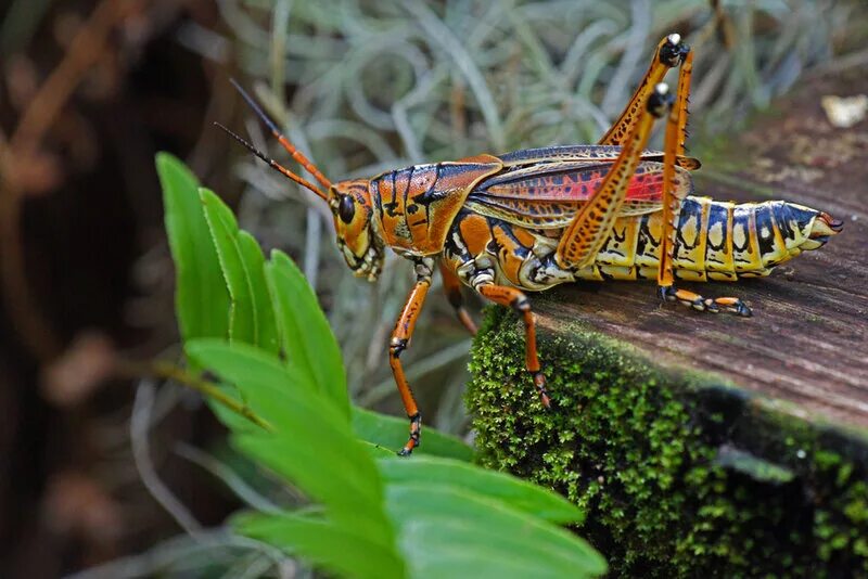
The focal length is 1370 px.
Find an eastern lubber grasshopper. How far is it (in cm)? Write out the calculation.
Location: (558, 220)
Endpoints: (341, 233), (835, 220)
Span in the image = sqrt((835 - 341)^2 + (233 - 220)^2) = 494 px
Actual span: about 7.2 cm
Distance from the camera = focal length * actual span / span in the image = 1370 * 7.2 / 494 = 20.0 cm
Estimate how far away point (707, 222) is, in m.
0.187
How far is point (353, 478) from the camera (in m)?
0.135
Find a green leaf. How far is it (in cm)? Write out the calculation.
Location: (301, 435)
Endpoints: (212, 339), (390, 539)
Span in the image = sqrt((390 - 212)^2 + (539 - 339)^2) = 268 px
Actual span: about 2.6 cm
Distance from the camera = focal length * actual span / span in the image = 1370 * 2.6 / 268 = 13.3 cm
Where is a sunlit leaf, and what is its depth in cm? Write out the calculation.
Location: (482, 485)
Endpoints: (380, 461), (582, 513)
Span in the image = sqrt((582 - 380)^2 + (513 - 461)^2) = 209 px
Actual span: about 2.3 cm
Distance from the camera = focal length * actual span / span in the image = 1370 * 2.3 / 209 = 15.1 cm
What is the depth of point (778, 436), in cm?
15.1
